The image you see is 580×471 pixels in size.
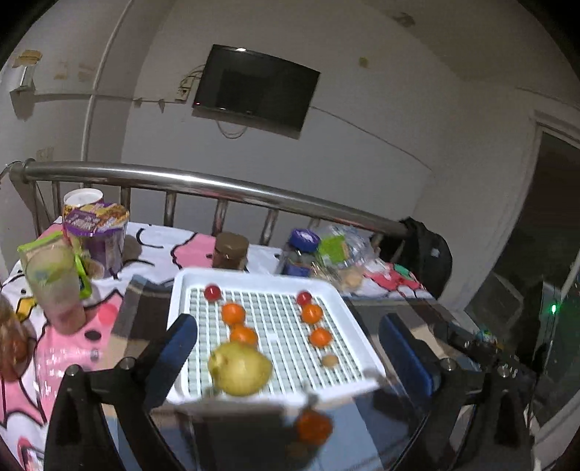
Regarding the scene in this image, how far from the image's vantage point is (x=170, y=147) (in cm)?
135.6

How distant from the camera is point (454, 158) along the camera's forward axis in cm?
169.1

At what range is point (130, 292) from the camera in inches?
11.78

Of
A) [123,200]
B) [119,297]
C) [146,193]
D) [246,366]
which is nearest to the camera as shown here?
[246,366]

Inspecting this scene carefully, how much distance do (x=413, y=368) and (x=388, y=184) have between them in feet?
6.852

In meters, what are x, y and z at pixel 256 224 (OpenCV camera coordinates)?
(-0.261, -0.089, 1.766)

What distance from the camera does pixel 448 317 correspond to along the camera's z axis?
554mm

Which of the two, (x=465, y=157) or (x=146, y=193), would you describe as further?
(x=465, y=157)

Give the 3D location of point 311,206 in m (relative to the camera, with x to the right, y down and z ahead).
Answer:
(0.062, -0.082, 0.644)

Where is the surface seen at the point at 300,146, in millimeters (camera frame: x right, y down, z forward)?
(75, -661, 1583)

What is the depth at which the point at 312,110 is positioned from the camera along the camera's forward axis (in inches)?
57.86

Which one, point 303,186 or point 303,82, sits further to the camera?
point 303,186

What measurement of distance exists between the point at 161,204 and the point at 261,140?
0.876m

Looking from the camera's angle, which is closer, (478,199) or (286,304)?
(286,304)

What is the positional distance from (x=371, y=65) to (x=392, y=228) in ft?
4.899

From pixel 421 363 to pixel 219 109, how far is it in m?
1.569

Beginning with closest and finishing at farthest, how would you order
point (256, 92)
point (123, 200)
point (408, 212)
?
point (123, 200) < point (256, 92) < point (408, 212)

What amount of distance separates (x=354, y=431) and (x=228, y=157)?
1623 millimetres

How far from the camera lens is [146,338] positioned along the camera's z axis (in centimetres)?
24.6

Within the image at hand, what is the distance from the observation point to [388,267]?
27.19 inches

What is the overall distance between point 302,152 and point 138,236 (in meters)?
1.388

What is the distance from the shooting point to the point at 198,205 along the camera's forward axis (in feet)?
5.152

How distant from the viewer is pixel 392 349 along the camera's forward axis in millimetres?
91
